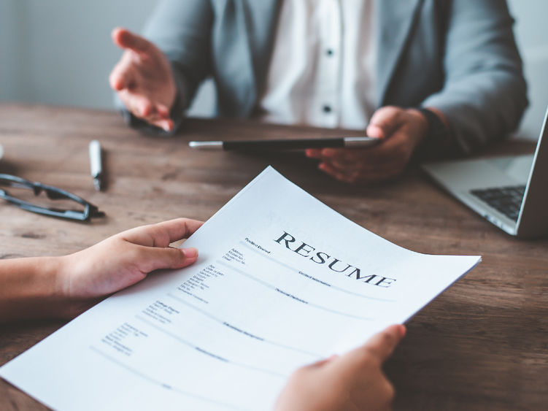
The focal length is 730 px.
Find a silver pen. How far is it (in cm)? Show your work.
Location: (96, 164)
Edges: (94, 140), (98, 190)
Size in the image = sqrt((98 - 94)^2 + (190 - 140)^2) = 50 px
True size ≈ 9.4 cm
Distance from the camera = focal length * true size / size in the image = 730 * 9.4 / 50 = 137.2 cm
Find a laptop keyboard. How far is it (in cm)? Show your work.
Location: (503, 199)
Edges: (470, 191), (520, 203)
Size in the image = sqrt((520 - 470)^2 + (203 - 191)^2) = 51 px
True size ≈ 9.0 cm
Distance from the camera = focal length * true size / size in the image = 730 * 9.0 / 51 = 128.8 cm
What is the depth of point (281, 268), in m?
1.019
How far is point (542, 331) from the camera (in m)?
1.001
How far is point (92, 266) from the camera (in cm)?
97.2
